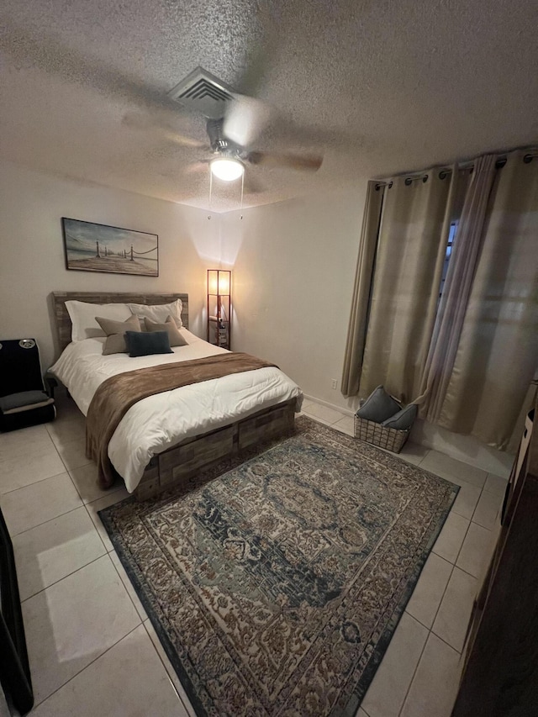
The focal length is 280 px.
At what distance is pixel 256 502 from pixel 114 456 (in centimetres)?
97

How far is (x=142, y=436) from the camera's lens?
1706 millimetres

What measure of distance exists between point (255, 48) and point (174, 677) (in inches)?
99.6

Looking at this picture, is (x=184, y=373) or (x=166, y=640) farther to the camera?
(x=184, y=373)

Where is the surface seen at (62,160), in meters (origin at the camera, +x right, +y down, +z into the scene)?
(-1.83, -1.76, 2.48)

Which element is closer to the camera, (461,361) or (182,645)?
(182,645)

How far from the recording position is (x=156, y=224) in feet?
11.9

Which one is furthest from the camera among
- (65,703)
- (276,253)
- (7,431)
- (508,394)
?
(276,253)

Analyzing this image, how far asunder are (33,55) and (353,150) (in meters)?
1.84

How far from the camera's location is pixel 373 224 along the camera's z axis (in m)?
2.64

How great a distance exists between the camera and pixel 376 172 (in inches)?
95.2

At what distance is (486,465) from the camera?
7.73ft

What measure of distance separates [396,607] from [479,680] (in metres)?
0.68

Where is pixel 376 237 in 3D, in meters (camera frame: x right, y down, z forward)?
(1.02, -1.15, 2.66)

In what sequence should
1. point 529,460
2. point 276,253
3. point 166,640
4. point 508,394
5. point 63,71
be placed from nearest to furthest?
point 529,460, point 166,640, point 63,71, point 508,394, point 276,253

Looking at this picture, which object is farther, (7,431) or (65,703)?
(7,431)

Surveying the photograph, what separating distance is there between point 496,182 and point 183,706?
329 cm

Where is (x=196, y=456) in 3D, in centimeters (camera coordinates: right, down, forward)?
(-53, 71, 203)

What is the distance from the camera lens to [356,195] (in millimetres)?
2803

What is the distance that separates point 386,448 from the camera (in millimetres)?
2549

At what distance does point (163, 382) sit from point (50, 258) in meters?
2.12

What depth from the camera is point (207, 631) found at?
1.18 metres

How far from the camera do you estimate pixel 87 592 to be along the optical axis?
1.30 meters
